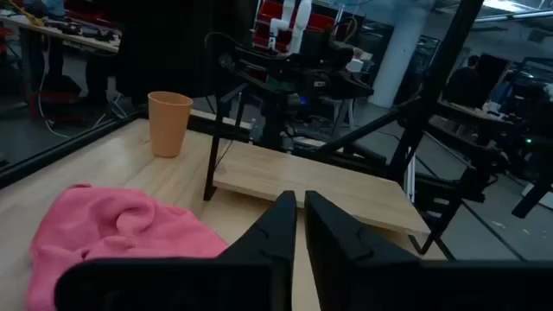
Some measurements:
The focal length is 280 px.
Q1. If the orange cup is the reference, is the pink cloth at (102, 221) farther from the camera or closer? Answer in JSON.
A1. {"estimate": "closer"}

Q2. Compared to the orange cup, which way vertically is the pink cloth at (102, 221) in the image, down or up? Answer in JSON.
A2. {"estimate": "down"}

